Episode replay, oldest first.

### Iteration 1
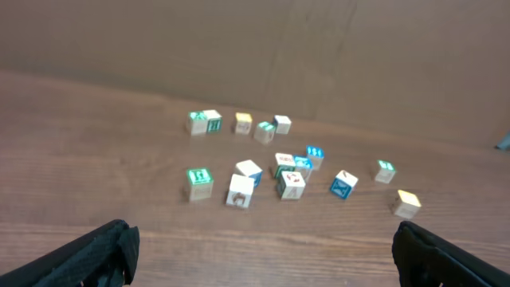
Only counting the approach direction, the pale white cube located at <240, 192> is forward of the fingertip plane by 20.6 centimeters.

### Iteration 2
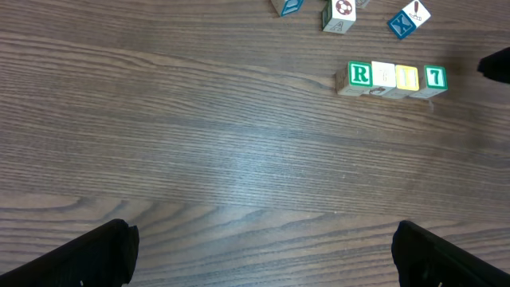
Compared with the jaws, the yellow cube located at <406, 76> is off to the right.
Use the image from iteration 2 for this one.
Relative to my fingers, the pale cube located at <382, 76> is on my right.
